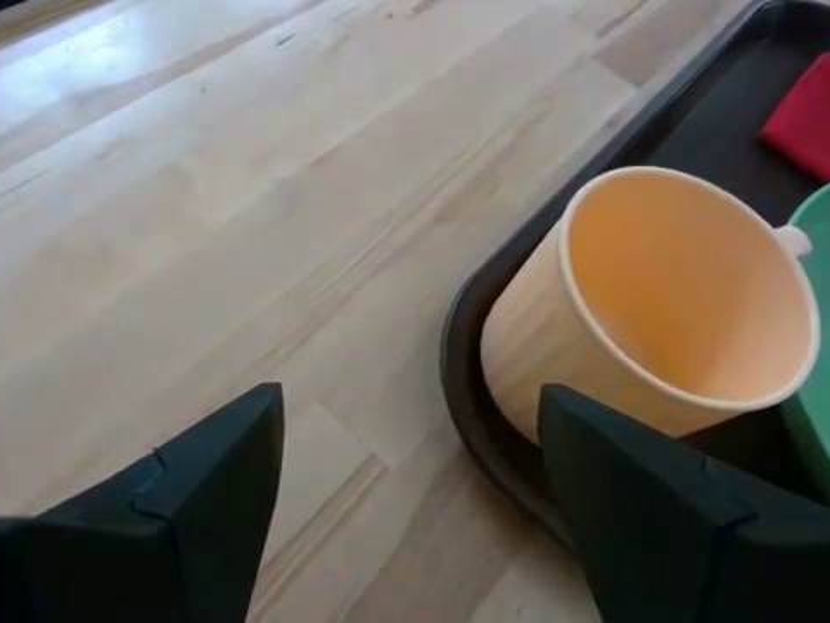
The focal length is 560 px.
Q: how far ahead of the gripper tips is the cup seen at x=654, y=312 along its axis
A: Around 12 cm
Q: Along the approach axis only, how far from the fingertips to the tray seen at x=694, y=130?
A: Around 27 cm
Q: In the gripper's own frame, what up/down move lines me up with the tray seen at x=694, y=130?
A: Up 5 cm
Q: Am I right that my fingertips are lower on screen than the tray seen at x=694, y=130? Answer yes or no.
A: Yes
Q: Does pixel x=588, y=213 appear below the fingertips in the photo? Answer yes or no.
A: No
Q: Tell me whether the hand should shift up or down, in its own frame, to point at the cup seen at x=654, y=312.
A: Down
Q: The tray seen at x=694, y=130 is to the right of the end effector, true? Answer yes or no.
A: Yes
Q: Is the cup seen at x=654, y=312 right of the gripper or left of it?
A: Right
